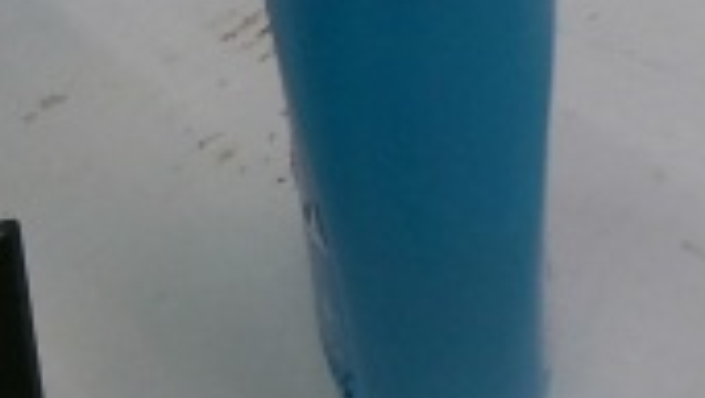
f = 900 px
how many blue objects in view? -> just one
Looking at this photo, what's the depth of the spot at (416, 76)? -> Depth: 13.1 cm.
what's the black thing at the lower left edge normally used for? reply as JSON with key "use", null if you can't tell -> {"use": null}
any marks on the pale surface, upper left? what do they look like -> small brownish streaks and specks
